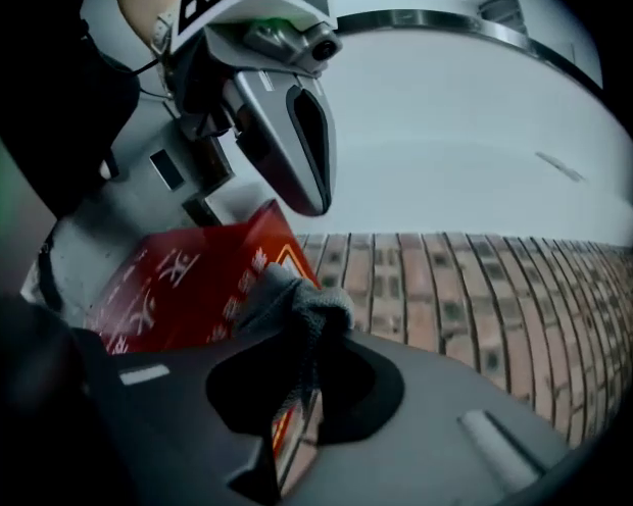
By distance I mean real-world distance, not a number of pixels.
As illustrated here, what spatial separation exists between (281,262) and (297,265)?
3.7 centimetres

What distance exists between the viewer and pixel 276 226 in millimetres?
149

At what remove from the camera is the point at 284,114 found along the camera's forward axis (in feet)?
0.221

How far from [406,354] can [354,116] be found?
49.6cm

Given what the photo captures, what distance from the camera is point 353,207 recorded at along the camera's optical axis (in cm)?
36.6

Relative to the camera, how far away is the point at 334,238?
0.408 meters

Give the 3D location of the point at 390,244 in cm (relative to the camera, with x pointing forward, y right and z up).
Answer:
(34.2, 17.3, 2.0)

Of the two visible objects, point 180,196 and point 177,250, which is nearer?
point 177,250

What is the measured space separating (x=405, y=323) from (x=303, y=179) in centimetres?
25.8

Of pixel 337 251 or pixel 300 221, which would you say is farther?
pixel 300 221

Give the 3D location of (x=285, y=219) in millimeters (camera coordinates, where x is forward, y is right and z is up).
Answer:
(163, -34, 36)

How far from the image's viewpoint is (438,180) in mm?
279

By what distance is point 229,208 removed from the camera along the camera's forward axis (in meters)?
0.470

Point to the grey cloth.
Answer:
[290, 298]

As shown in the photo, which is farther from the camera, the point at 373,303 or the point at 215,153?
the point at 215,153

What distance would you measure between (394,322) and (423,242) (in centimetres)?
20.4

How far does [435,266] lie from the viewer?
0.885 ft

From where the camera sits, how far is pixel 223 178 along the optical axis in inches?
20.82
